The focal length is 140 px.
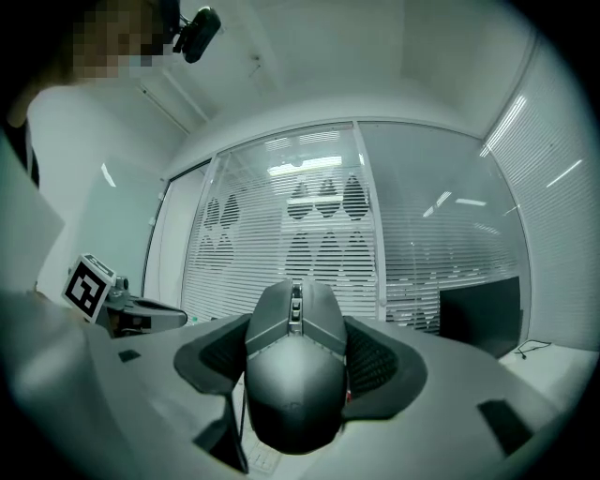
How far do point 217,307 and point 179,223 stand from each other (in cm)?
99.5

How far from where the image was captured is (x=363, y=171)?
2.405 ft

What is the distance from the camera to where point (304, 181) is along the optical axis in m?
0.831

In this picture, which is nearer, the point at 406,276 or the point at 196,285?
the point at 406,276

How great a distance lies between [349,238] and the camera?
2.235 feet

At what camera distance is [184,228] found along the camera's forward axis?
3.655 feet

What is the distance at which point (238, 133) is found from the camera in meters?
1.110

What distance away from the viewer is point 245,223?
87.4cm

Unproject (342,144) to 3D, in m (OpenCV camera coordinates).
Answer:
(0.284, -0.657, 0.817)

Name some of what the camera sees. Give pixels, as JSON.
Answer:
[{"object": "dark grey wired mouse", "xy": [295, 375]}]

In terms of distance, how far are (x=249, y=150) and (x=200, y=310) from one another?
1.264 meters

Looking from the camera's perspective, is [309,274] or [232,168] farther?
[232,168]

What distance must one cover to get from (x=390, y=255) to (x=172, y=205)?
80.36 inches

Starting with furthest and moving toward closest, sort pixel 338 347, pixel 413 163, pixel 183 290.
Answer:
1. pixel 183 290
2. pixel 413 163
3. pixel 338 347

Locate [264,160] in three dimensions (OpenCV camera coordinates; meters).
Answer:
(-0.263, -0.611, 0.952)

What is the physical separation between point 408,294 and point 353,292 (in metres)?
0.252

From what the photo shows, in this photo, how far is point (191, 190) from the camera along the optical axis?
1.200 meters

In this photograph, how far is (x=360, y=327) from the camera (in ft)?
0.242
